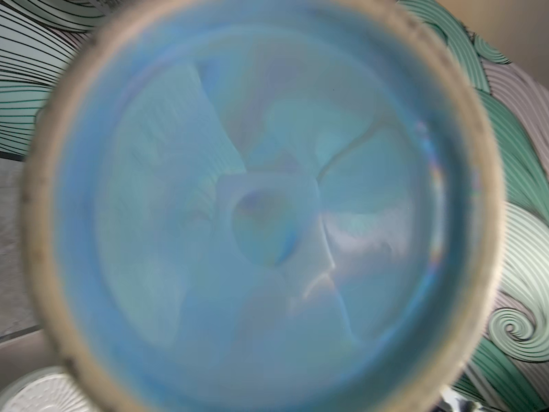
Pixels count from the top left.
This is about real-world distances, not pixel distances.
Prompt: Find the distance between the point at 454,52 and the point at 512,321.
Response: Just about 68.4 centimeters.

Prompt: Find the distance between the point at 467,57 and the point at 440,14.
Response: Just about 14.8 centimeters.

Prompt: Find the distance between the point at 15,260 and the point at 28,92.
Response: Just about 27.6 centimeters.

Prompt: For this image, is the point at 467,57 less than 50 centimeters away from the camera?
Response: No.

